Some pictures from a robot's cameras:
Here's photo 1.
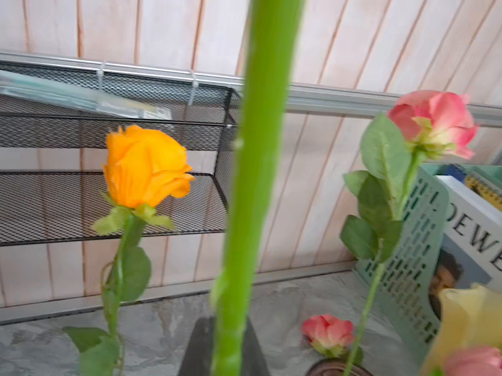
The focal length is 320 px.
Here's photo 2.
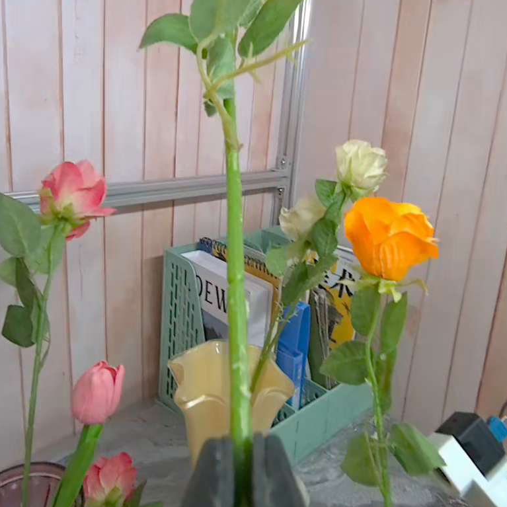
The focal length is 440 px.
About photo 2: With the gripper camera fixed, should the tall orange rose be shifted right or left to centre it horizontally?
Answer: Left
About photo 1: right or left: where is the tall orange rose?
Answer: Left
